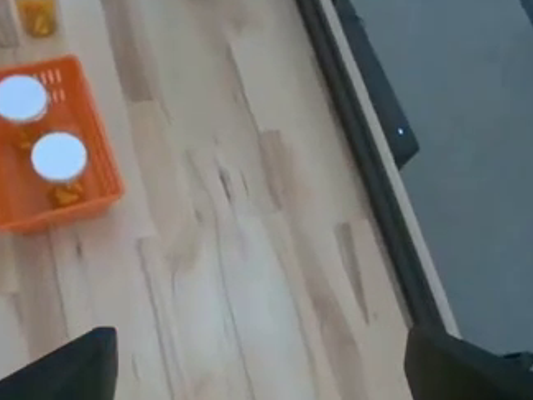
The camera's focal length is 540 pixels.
How far off is the white cap seen at (58, 152) from the hand's fingertips?
Answer:
~15.0 in
Do you need to move left to be aligned with the orange basket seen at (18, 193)? True or false?
Answer:
True
How much more forward travel do the fingers need to be level with the orange basket?
Answer:
~15.5 in
